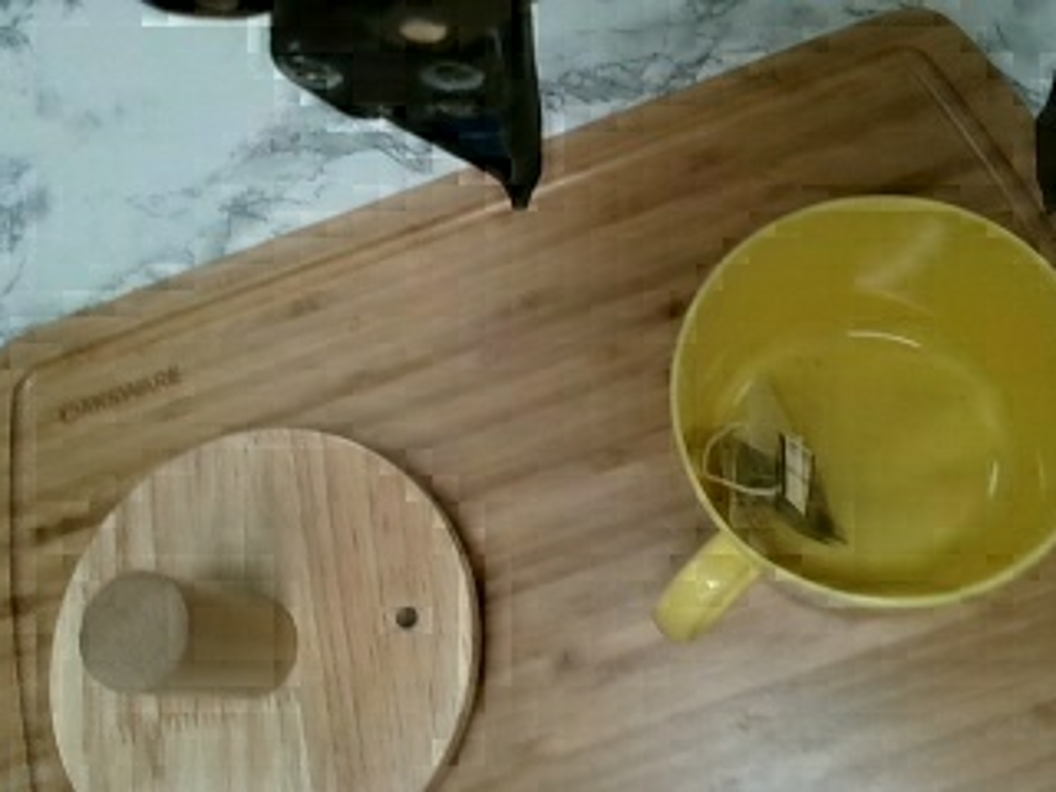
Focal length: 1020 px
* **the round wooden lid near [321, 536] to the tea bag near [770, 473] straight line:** 14.6 centimetres
